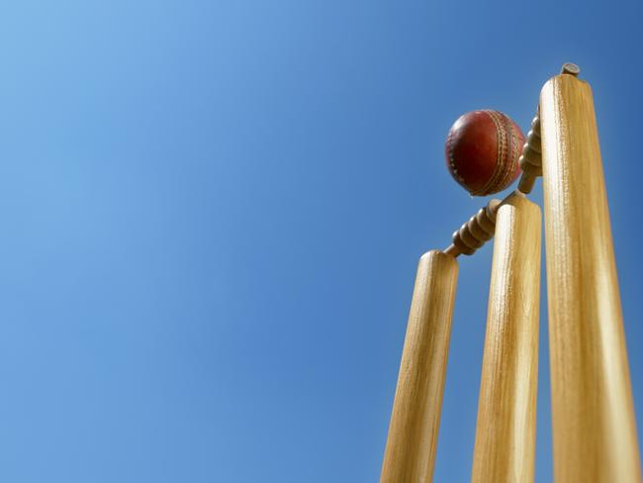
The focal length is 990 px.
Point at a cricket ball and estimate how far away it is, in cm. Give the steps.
Pixel: (484, 151)
Edges: (481, 195), (487, 110)
Apparent size = sqrt((487 - 481)^2 + (195 - 110)^2) = 85 px
True size ≈ 7.2 cm
Distance from the camera = focal length * true size / apparent size = 990 * 7.2 / 85 = 83.9 cm
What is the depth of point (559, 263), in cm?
58.8
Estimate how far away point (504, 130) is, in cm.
83.3
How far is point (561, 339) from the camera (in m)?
0.568
